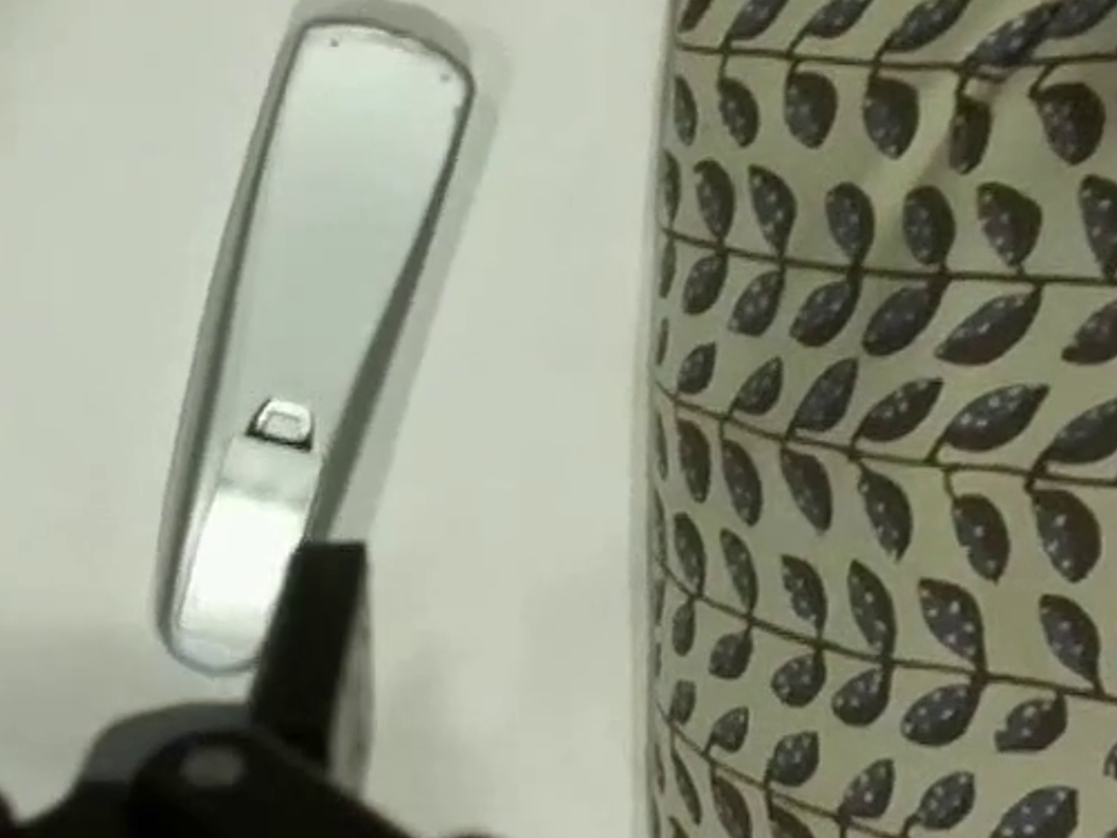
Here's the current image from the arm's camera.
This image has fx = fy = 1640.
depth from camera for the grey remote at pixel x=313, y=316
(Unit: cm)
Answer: 41.3 centimeters
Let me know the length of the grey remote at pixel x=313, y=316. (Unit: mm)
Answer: 180 millimeters
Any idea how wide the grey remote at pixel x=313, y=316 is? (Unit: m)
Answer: 0.055 meters
